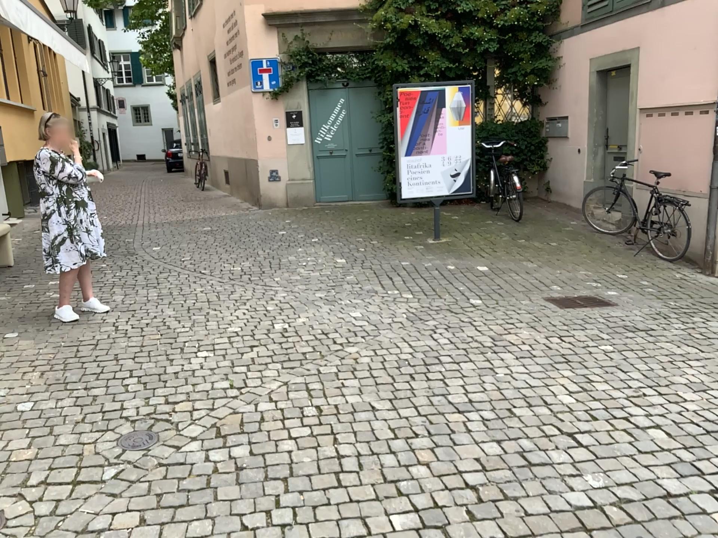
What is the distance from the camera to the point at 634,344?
4.24 meters

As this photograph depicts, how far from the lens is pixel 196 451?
280cm

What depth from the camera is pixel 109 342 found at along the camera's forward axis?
4.23 metres

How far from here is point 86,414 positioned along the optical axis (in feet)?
10.3

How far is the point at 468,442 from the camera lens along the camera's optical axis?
2.86 metres

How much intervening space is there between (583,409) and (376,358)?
1321 mm

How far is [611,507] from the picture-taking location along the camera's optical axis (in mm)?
2381

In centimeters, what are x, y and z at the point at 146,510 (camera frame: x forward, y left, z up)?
(235, 81, -94)

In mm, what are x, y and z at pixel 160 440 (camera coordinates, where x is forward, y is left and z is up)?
(2904, 935, -827)

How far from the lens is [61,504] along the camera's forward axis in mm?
2387

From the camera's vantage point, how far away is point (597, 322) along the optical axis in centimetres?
472

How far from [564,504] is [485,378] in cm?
126

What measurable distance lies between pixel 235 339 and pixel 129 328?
88 centimetres

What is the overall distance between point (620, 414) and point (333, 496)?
5.44 ft

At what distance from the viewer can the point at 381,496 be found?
244 cm

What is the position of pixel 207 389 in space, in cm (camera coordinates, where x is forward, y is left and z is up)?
(348, 84, -70)

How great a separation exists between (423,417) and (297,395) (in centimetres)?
74
